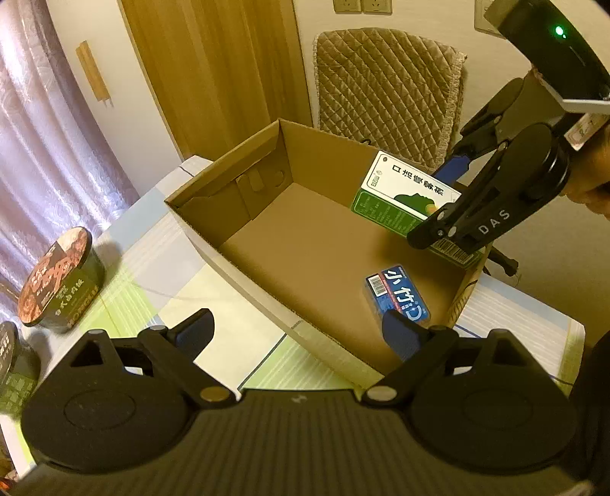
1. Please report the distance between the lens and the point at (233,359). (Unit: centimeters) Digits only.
30.6
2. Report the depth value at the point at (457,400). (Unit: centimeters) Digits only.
5.4
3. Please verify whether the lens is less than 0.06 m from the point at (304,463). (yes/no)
yes
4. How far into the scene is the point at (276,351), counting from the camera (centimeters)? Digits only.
30.7
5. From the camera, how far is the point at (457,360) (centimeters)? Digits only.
8.1
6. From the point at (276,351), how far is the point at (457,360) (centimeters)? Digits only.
25.3
